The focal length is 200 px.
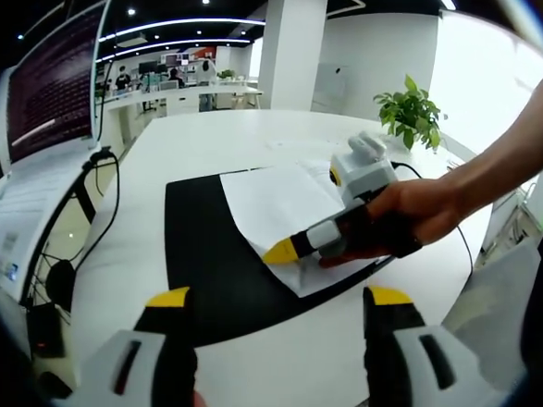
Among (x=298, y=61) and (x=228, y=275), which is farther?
(x=298, y=61)

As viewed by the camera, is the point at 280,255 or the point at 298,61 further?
the point at 298,61

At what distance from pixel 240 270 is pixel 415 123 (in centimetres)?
91.4

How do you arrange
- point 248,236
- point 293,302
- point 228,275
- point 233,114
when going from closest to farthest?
point 293,302, point 228,275, point 248,236, point 233,114

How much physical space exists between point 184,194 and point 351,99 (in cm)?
321.1

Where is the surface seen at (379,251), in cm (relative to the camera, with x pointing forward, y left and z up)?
(19.6, -12.5, -5.6)

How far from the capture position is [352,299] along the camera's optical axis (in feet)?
0.67

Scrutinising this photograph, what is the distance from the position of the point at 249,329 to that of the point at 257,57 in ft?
23.60

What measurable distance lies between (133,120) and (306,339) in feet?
12.16

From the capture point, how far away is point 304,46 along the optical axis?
2166mm

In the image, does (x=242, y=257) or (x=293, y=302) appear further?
(x=242, y=257)

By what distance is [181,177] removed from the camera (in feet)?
1.29

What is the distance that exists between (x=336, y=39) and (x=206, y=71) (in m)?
2.82

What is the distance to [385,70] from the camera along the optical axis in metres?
1.95

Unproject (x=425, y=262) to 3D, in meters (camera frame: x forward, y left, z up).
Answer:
(0.250, -0.269, -0.104)

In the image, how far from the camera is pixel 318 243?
19.5 centimetres

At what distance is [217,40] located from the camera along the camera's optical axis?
4.95 m

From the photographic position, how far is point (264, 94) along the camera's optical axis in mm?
2728

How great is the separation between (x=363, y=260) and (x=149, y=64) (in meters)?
6.15

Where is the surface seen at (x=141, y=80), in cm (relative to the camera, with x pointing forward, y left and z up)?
(368.8, 364.1, 339.6)

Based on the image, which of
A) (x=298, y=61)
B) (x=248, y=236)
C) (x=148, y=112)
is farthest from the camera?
(x=148, y=112)

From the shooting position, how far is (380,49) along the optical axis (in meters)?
1.85

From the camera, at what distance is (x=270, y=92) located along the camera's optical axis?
256.0 cm
